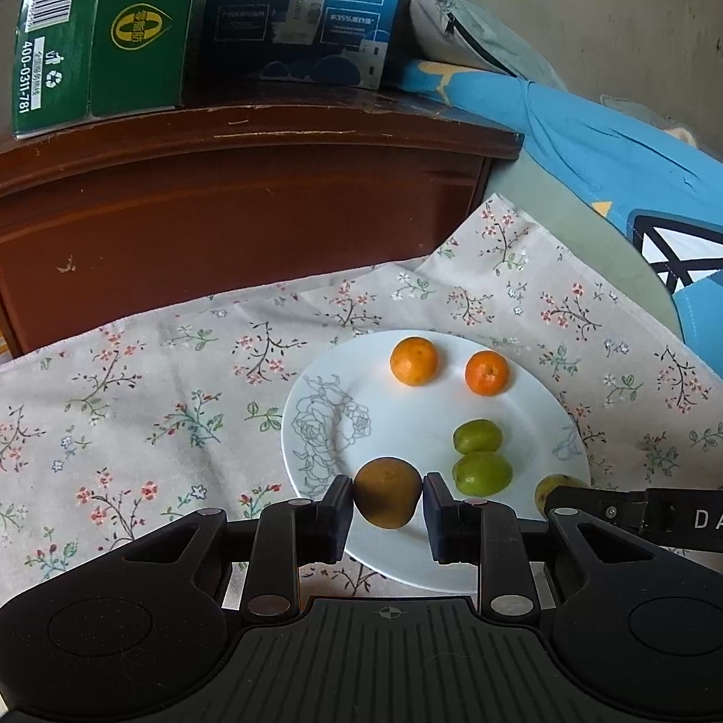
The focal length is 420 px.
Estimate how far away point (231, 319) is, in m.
0.298
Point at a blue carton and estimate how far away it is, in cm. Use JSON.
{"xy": [301, 39], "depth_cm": 35.5}
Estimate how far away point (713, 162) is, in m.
0.212
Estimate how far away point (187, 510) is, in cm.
19.9
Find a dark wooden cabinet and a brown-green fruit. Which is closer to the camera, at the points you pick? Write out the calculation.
Dark wooden cabinet: pixel (223, 211), depth ≈ 26.5 cm
Brown-green fruit: pixel (387, 491), depth ≈ 14.7 cm
Compare the depths: 14.7 < 26.5
Closer to the camera: brown-green fruit
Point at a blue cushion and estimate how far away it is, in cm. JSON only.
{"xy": [668, 222], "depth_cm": 25.2}
